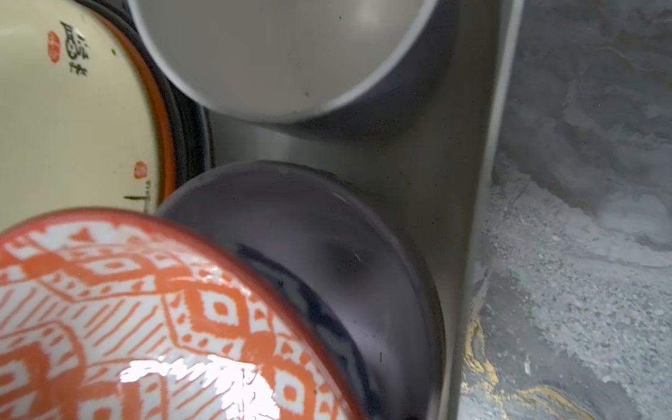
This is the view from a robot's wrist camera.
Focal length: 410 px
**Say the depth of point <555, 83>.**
6.3 inches

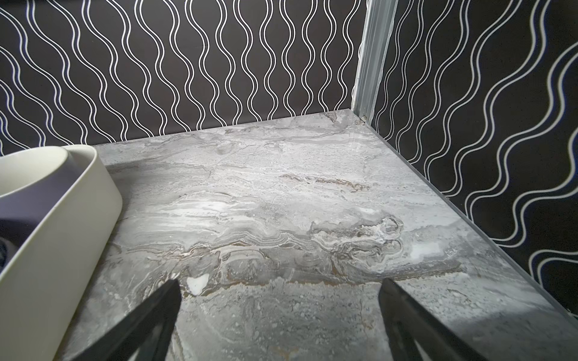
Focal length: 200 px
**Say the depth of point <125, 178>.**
12.7 inches

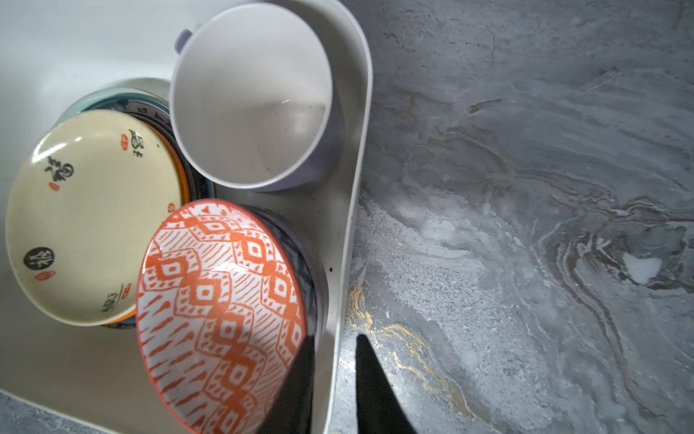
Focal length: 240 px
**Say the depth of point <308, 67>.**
6.0 inches

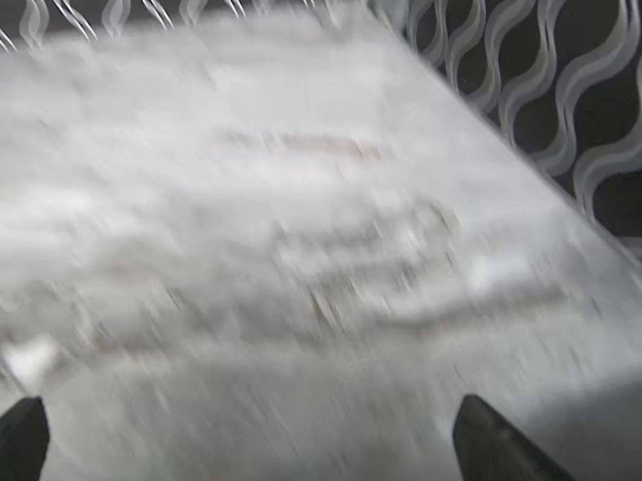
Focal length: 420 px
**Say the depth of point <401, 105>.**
12.5 inches

